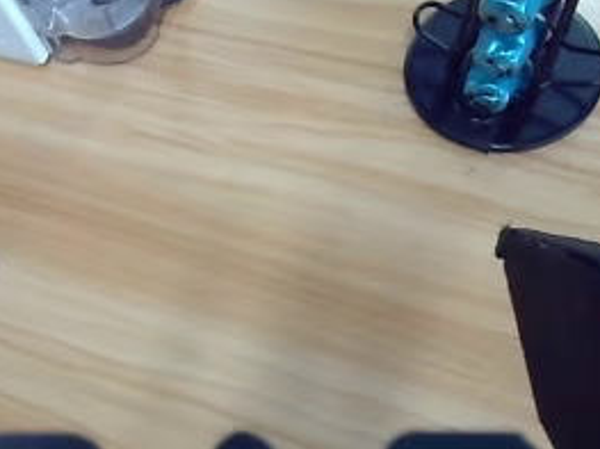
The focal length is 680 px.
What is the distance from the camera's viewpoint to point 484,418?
1.111 ft

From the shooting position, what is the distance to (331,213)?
1.283ft

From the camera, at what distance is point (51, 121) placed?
0.432 meters

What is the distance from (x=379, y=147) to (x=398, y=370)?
5.22 inches

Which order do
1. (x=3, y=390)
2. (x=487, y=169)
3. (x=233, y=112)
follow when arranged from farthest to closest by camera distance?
(x=233, y=112) > (x=487, y=169) > (x=3, y=390)

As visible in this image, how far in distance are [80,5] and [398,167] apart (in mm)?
207

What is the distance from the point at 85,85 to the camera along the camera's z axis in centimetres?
44.2

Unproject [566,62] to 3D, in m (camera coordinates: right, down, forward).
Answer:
(0.151, -0.091, 0.406)

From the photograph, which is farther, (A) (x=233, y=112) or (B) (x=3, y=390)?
(A) (x=233, y=112)

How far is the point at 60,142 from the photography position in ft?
1.396

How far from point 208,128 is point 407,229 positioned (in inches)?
5.37

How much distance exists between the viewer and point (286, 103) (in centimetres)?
42.4

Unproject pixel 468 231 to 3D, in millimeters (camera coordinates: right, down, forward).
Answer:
(92, 4, 380)

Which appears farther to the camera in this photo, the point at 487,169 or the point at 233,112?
the point at 233,112

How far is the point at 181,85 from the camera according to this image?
43.6 centimetres

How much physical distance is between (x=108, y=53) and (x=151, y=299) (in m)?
0.169

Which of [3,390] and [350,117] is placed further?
[350,117]

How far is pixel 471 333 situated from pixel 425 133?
122 millimetres

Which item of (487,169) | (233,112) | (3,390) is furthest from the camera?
(233,112)

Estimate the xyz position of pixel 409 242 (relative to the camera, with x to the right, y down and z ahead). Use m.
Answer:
(0.060, 0.010, 0.380)

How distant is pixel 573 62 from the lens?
1.333ft

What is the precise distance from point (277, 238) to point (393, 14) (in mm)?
166

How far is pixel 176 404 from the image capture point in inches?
13.85
